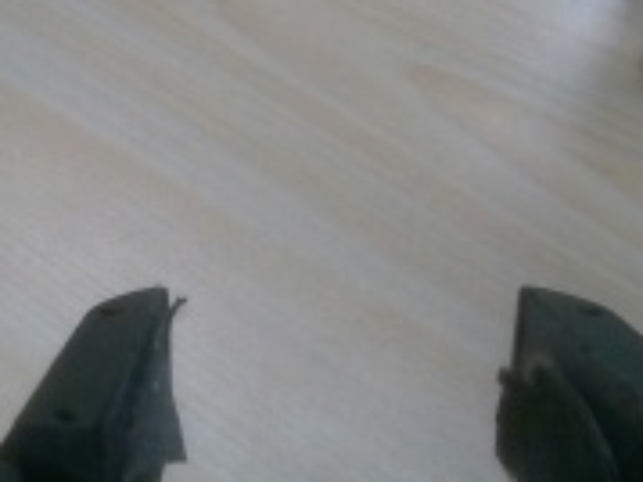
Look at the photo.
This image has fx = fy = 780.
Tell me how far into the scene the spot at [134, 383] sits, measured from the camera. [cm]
I'd say 7.9 cm.
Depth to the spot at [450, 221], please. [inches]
Approximately 7.3 in.
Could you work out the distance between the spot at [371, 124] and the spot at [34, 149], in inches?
It comes to 3.4 in.
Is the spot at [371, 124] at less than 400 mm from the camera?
Yes.
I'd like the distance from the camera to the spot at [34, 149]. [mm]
194 mm, roughly.
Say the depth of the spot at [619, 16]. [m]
Estimated at 0.225 m.
